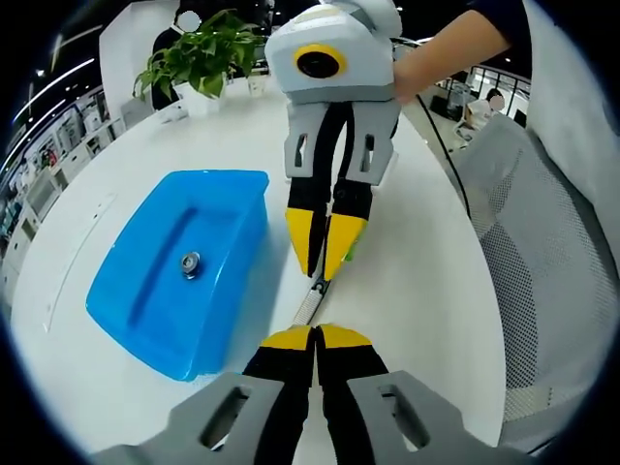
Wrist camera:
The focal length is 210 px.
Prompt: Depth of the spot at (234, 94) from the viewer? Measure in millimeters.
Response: Close to 686 mm.

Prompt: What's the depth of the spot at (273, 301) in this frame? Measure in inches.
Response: Around 6 in.

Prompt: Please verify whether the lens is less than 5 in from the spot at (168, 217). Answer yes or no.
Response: no

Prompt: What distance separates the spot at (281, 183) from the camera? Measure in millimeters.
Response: Depth: 247 mm.

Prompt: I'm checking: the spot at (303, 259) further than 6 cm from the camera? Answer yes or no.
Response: yes

